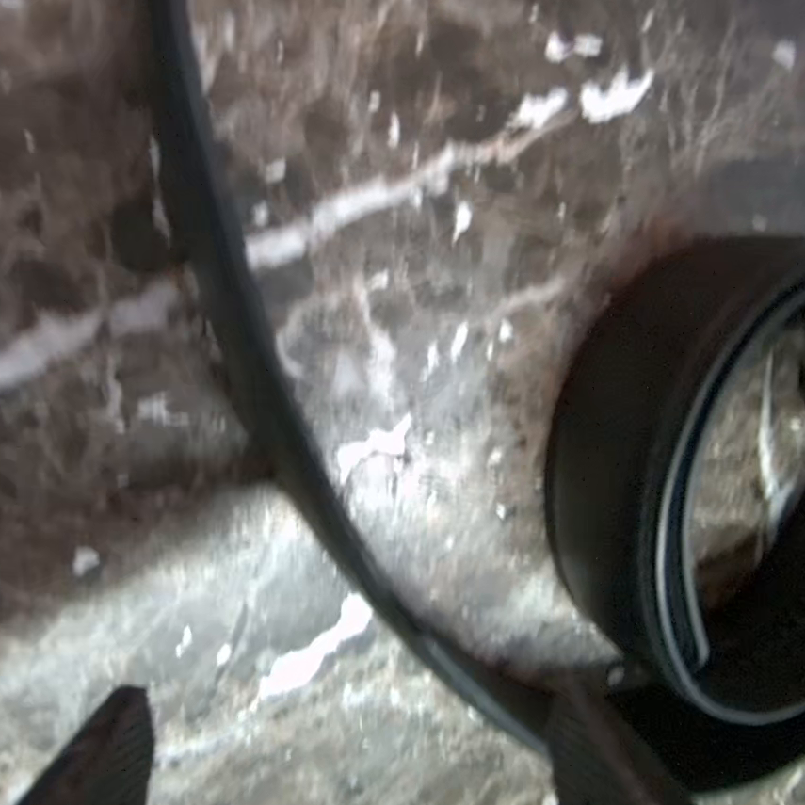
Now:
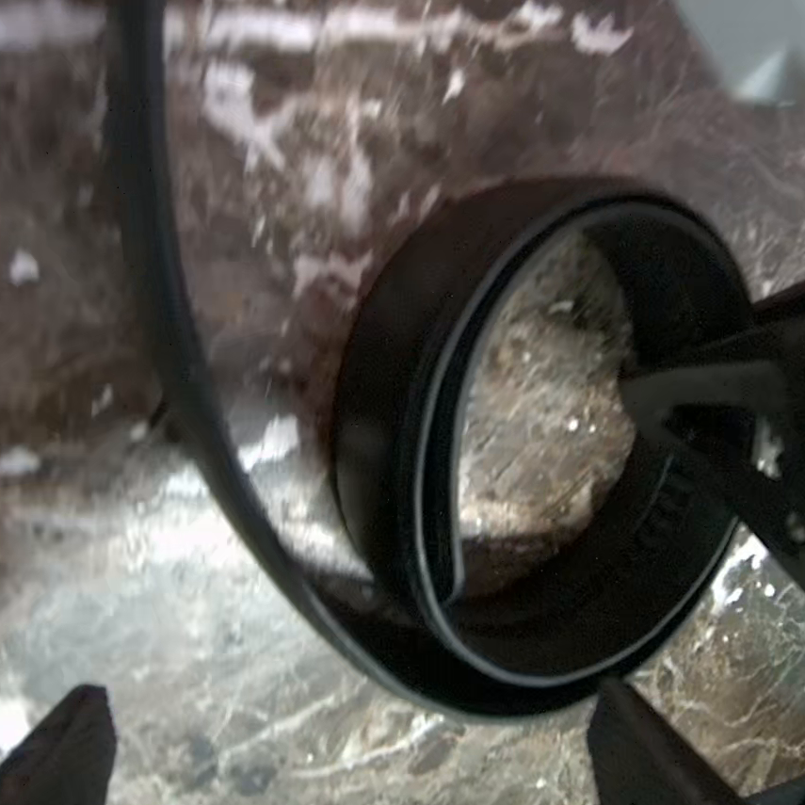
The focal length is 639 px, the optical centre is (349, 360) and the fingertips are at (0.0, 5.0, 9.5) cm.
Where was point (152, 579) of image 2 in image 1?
[266, 768]
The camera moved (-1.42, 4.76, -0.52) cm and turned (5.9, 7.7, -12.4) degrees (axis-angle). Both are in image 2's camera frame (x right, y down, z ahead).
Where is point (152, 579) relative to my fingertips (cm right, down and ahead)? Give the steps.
In image 1: (266, 768)
Lens distortion: small
Without the rotation = (266, 768) rotated by (-5.9, -7.7, 12.4) degrees = (63, 844)
Parallax in y = 844 - 579 = 265 px
Pixels from centre = 844 - 360 = 484 px
Depth = (focal length * move down - pixels from centre * move ahead) / parallax = (639 * 4.76 - 484 * (-0.52)) / 265 = (3041.64 - (-251.68)) / 265 = 3293.32 / 265 = 12.4 cm
Right of the camera ~ -3.8 cm
Down from the camera ~ 4.0 cm
From the fingertips = (right, down, depth) - fingertips = (-3.8, 4.0, 12.4) - (0.0, 5.0, 9.5) = (-3.8, -1.0, 2.9) cm
If I closed now, would that point be between the fingertips? no
